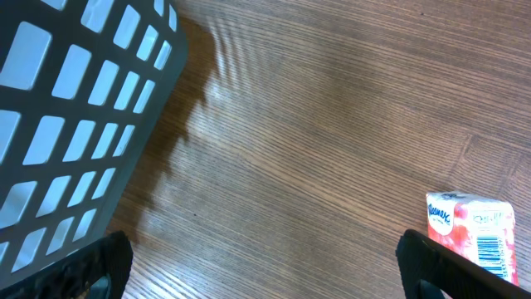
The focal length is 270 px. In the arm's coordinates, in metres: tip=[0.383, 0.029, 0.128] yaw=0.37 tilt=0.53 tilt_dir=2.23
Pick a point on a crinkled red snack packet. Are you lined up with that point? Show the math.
Crinkled red snack packet: pixel (470, 219)
Spot straight below the gripper: (292, 198)
Offset right in the image ≈ 0.112 m
Offset up in the image ≈ -0.004 m
Image right, in the arm's axes = (cos(yaw), sin(yaw)) = (cos(0.37), sin(0.37)) = (0.932, 0.362)
Image up, in the arm's axes = (-sin(yaw), cos(yaw)) = (-0.362, 0.932)
Move = offset right · image right + offset up · image up = 0.112 · (0.932, 0.362) + (-0.004) · (-0.362, 0.932) = (0.106, 0.037) m
Target = tip + move = (0.383, 0.029) + (0.106, 0.037) = (0.489, 0.066) m
Length of the move = √(0.106² + 0.037²) = 0.112 m
Lined up (within 0.02 m)? 0.112 ≥ 0.02, so no
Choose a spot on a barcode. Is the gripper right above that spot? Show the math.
Barcode: pixel (491, 254)
Spot straight below the gripper: (292, 198)
Offset right in the image ≈ 0.123 m
Offset up in the image ≈ -0.024 m
Image right, in the arm's axes = (cos(yaw), sin(yaw)) = (cos(0.37), sin(0.37)) = (0.932, 0.362)
Image up, in the arm's axes = (-sin(yaw), cos(yaw)) = (-0.362, 0.932)
Move = offset right · image right + offset up · image up = 0.123 · (0.932, 0.362) + (-0.024) · (-0.362, 0.932) = (0.123, 0.022) m
Target = tip + move = (0.383, 0.029) + (0.123, 0.022) = (0.506, 0.051) m
Length of the move = √(0.123² + 0.022²) = 0.125 m
Lined up (within 0.02 m)? 0.125 ≥ 0.02, so no
